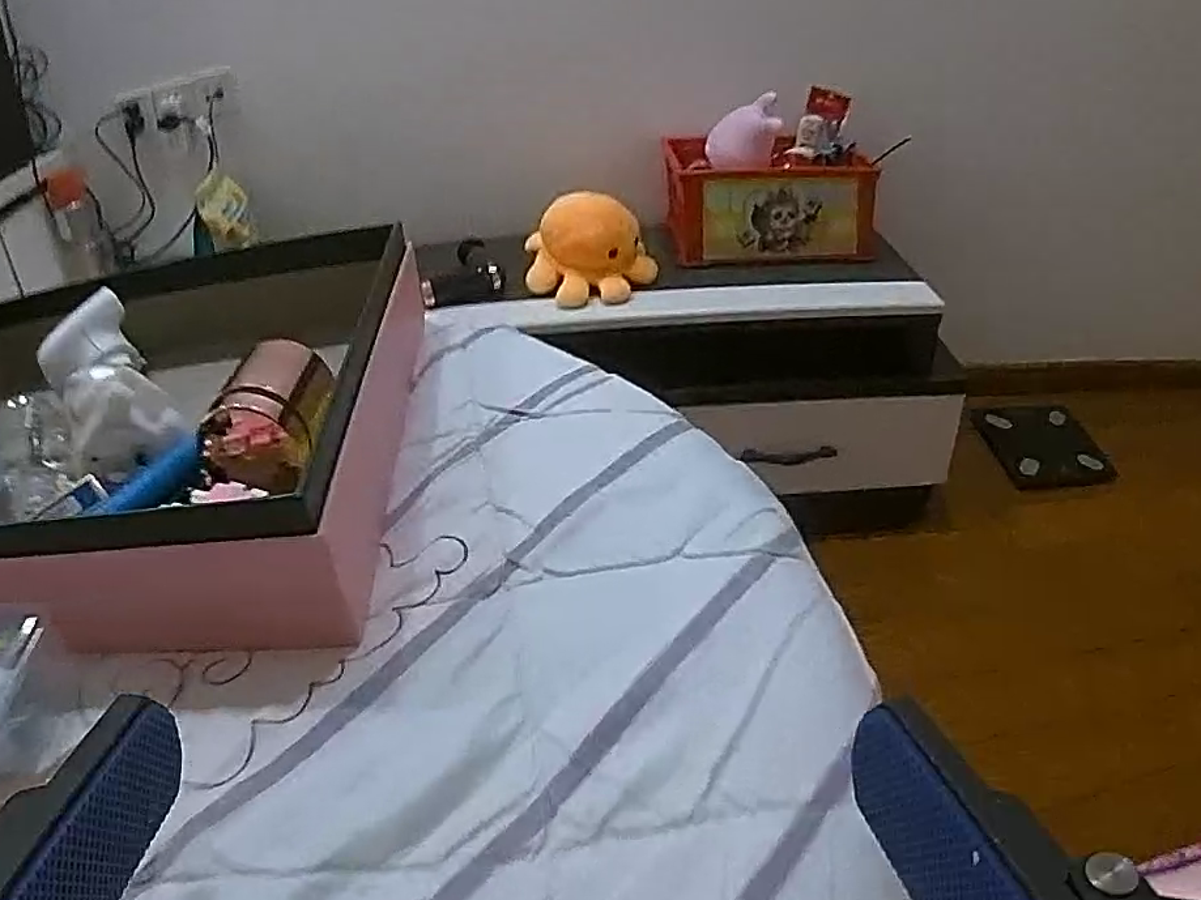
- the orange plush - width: 6.7 in
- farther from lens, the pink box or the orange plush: the orange plush
